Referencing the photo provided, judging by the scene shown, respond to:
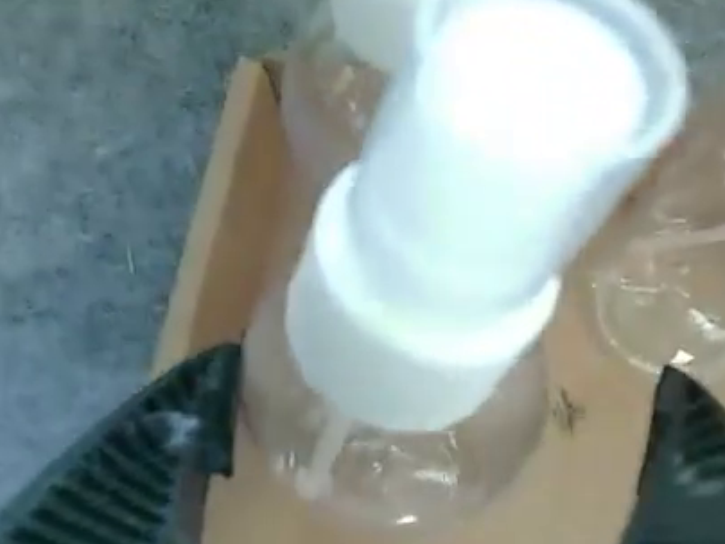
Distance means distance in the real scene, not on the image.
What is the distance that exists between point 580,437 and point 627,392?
0.01 m

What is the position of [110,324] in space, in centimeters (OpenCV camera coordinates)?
(-6.2, 1.3, 19.8)

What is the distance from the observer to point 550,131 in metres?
0.05

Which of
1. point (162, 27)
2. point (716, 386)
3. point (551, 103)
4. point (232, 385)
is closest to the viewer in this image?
point (551, 103)

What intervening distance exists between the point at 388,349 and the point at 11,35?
0.21 meters

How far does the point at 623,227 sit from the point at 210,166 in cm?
10.2

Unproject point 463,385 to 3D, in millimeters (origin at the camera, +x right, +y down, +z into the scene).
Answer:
(9, 10, 74)

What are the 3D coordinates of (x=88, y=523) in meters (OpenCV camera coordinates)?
(-0.029, 0.027, 0.088)

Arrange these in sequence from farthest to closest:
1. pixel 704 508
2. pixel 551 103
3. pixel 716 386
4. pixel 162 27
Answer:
pixel 162 27, pixel 716 386, pixel 704 508, pixel 551 103

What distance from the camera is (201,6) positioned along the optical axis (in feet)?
0.76

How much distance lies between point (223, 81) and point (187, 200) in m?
0.04

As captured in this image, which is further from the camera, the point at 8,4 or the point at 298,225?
the point at 8,4

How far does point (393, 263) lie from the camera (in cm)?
6.5

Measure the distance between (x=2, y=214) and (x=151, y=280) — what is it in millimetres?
46

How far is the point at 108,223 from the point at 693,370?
14.7 centimetres

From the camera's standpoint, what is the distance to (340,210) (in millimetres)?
69

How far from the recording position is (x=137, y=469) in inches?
3.83

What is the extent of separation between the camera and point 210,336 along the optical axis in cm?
16.7

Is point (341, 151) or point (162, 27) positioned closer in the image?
point (341, 151)

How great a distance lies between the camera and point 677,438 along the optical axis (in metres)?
0.10

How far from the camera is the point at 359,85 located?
11.1 cm

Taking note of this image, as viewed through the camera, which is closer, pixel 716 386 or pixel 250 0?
pixel 716 386

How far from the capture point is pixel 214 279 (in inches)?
6.53
